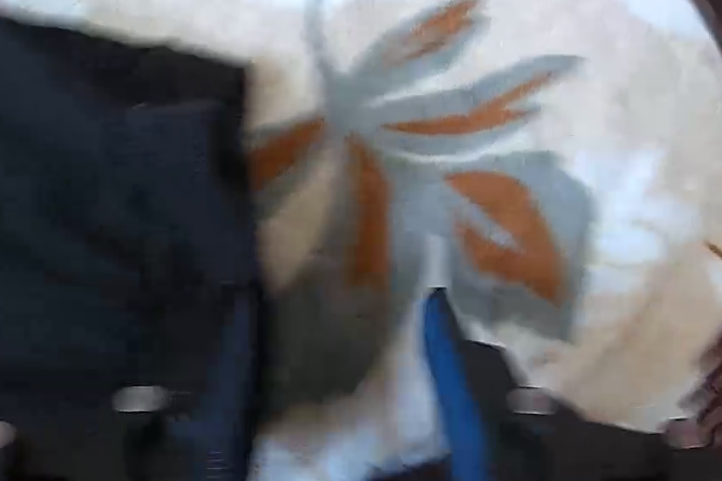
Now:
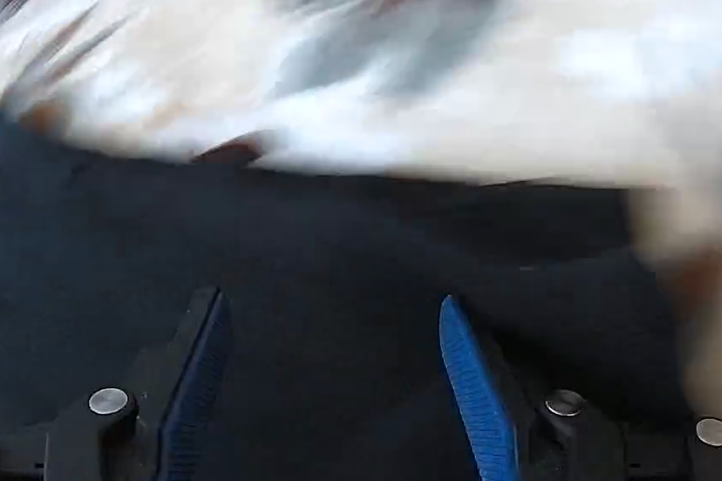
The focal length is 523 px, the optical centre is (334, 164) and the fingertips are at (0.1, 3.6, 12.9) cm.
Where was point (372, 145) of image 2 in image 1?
[72, 6]
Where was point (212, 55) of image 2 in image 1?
out of view
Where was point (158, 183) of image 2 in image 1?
out of view
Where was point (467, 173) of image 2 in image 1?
[127, 36]
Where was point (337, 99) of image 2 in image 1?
out of view
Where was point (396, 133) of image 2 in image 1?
[94, 1]
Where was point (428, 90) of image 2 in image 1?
out of view
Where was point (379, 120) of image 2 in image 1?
out of view
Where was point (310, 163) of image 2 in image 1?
[23, 13]
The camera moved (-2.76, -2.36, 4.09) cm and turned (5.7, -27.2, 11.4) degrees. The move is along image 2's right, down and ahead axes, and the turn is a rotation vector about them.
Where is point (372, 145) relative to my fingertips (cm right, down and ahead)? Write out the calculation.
In image 1: (72, 6)
Lens distortion: too large to triangulate
Depth by eye ≈ 17.1 cm
Right of the camera = (x - centre x) * depth / focal length = (372 - 334) * 17.1 / 523 = 1.2 cm
Down from the camera = (y - centre y) * depth / focal length = (145 - 164) * 17.1 / 523 = -0.6 cm
From the fingertips = (right, down, depth) - fingertips = (1.2, -0.6, 17.1) - (0.1, 3.6, 12.9) = (1.1, -4.2, 4.2) cm
If I closed now, would that point be between the fingertips? no
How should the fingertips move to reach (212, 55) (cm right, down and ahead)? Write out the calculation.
In image 1: out of view, so can't triangulate
Depth by eye ≈ 23.2 cm
Right of the camera ≈ -5.6 cm
Down from the camera ≈ -5.0 cm
From the fingertips = (right, down, depth) - fingertips = (-5.6, -5.0, 23.2) - (0.1, 3.6, 12.9) = (-5.7, -8.6, 10.3) cm
If I closed now, would that point be between the fingertips? no
